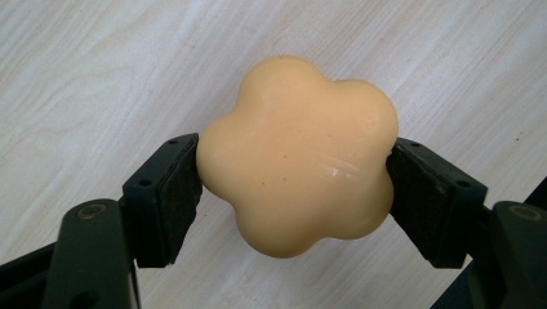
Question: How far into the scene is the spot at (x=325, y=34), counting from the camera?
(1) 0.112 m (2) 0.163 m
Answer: 2

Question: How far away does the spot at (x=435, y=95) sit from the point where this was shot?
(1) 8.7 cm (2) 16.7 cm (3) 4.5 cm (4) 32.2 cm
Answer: 2

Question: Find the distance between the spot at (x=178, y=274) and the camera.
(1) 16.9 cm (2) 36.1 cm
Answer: 1

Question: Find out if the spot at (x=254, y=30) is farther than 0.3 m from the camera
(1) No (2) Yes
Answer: 1

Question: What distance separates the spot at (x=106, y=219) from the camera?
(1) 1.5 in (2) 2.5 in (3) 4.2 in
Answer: 2

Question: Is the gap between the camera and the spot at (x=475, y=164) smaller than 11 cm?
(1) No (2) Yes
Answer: 1

